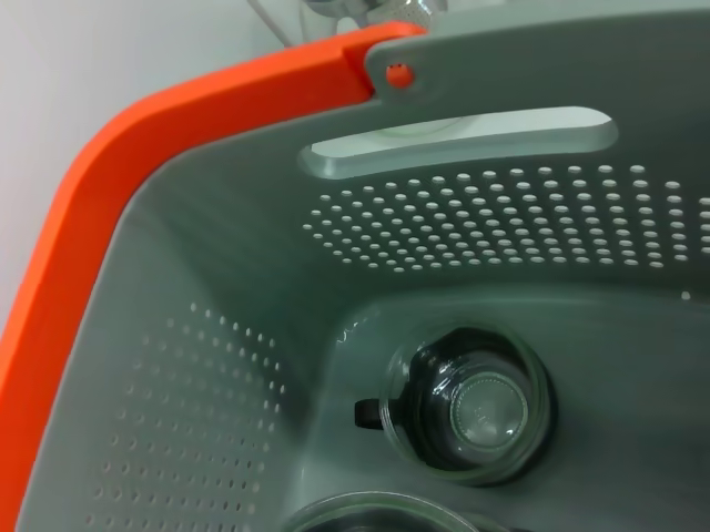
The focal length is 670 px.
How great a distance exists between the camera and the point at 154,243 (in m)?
0.273

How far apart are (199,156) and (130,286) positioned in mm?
59

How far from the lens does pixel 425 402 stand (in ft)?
1.133

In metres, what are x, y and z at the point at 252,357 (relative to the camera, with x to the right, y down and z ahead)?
(-0.048, 0.043, 0.335)

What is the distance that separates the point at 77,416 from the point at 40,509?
0.033 metres

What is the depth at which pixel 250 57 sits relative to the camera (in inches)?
15.81

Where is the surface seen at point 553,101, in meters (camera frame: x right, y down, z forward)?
(0.060, -0.050, 0.199)

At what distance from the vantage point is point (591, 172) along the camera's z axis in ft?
0.792

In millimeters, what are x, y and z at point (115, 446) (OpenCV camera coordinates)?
(-90, 68, 265)

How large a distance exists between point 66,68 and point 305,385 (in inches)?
7.86

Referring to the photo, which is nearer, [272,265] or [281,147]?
[281,147]

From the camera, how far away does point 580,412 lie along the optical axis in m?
0.318

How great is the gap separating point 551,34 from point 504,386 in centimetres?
20.2

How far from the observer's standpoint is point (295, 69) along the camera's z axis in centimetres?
21.4

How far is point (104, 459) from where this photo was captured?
26.1 centimetres

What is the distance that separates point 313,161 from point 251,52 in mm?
168

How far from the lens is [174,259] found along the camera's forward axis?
0.283m

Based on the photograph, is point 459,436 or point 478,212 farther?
point 459,436

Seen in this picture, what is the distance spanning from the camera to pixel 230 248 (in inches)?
11.81

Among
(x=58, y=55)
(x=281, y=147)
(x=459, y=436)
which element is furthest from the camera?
(x=459, y=436)

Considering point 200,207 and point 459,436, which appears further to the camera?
point 459,436

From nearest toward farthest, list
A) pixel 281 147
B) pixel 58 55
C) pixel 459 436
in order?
pixel 281 147
pixel 58 55
pixel 459 436

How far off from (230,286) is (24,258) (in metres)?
0.087
